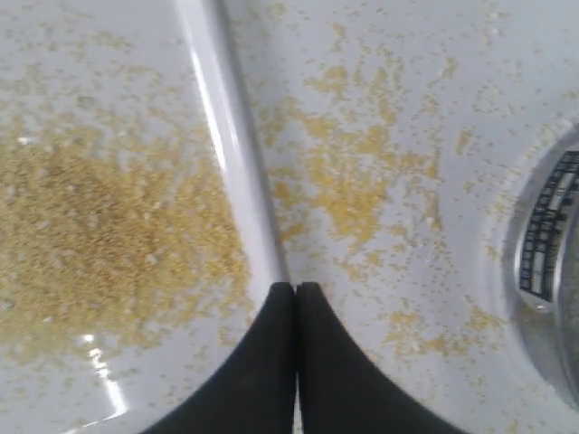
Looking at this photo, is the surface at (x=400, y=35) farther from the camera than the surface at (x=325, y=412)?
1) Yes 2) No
1)
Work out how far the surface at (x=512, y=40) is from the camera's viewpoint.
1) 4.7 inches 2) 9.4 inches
2)
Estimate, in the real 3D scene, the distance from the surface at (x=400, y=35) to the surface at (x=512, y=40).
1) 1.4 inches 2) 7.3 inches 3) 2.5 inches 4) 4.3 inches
3)
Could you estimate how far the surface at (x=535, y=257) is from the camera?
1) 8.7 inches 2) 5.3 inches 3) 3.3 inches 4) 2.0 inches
1)
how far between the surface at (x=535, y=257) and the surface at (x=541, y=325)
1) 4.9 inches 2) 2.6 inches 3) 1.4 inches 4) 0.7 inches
3)
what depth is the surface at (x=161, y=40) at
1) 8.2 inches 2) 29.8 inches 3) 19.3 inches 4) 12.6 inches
1)
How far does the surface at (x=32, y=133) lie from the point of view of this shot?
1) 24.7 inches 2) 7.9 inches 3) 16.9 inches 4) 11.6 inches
2)
